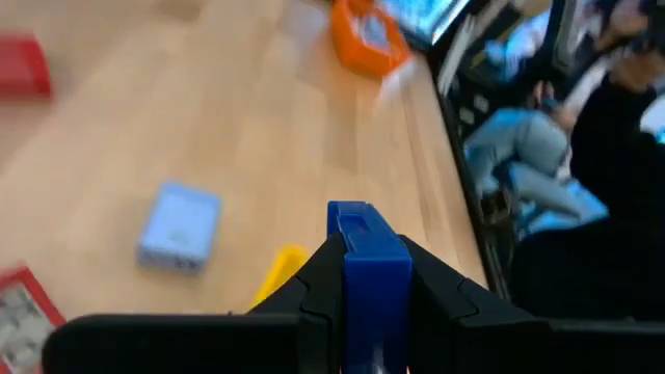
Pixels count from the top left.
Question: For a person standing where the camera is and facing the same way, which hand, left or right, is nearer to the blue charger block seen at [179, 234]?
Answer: Left.

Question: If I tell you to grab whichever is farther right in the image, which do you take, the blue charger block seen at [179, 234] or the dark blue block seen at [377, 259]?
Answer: The dark blue block.

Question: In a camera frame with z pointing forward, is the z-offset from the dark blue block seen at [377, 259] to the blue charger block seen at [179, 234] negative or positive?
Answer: Positive.

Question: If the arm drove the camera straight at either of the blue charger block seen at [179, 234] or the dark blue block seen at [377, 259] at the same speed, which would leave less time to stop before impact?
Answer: The dark blue block.

